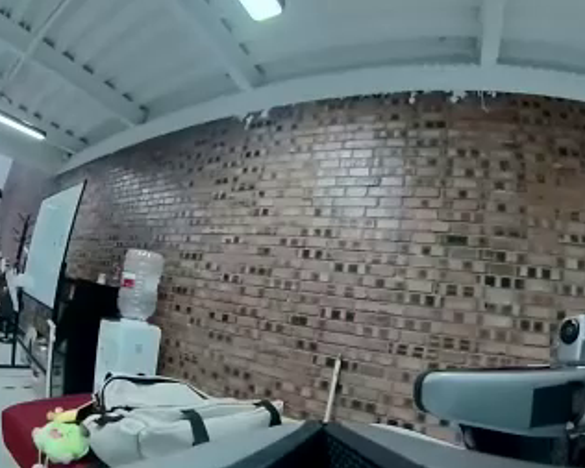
Query: Is point (60,335) at less than 3.1 ft from the camera? True or false?
Result: False.
Query: Estimate depth: point (423,357). In feet, please. No need to be exact.
Result: 4 ft.
Query: Order the backpack @ (171,424) and point (199,248) by distance to the camera: which is closest?
Result: The backpack @ (171,424).
Query: Verify: point (230,45) has smaller depth from the camera than point (408,252). True or false?
Result: False.
Query: does point (511,219) exceed 2 ft in distance from the camera
True or false?
Result: True.
Query: Where along the depth axis is point (78,221), counting from the camera (feet)? No need to be exact.
Result: 10 ft.
Query: Calculate the distance from point (199,248) to the backpack @ (171,424). In feet, please. No need to be exact.
Result: 5 ft.
